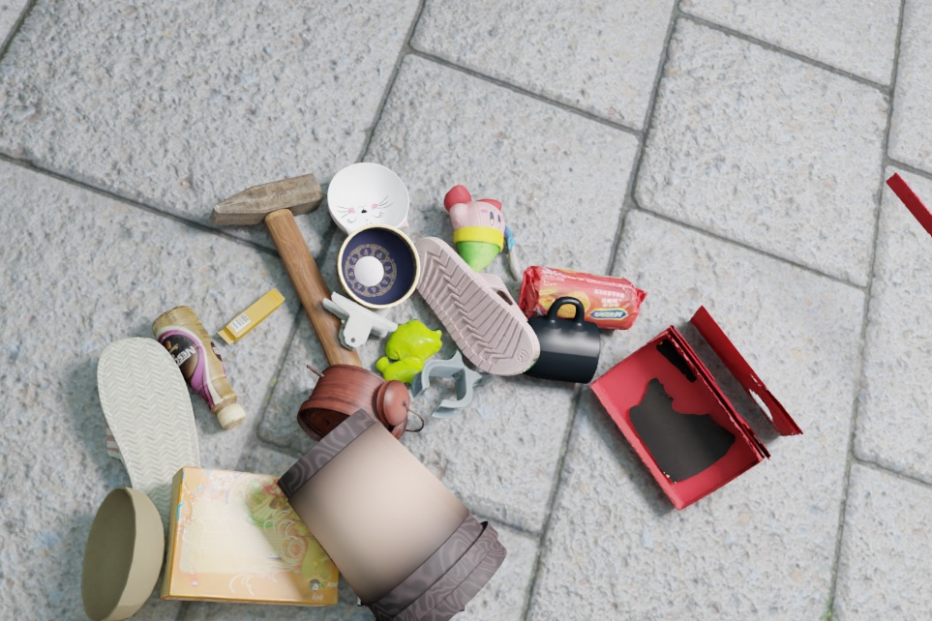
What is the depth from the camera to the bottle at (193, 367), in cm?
112.7
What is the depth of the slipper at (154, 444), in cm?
109.1
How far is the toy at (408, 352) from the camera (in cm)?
119.1
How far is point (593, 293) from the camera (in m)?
1.197
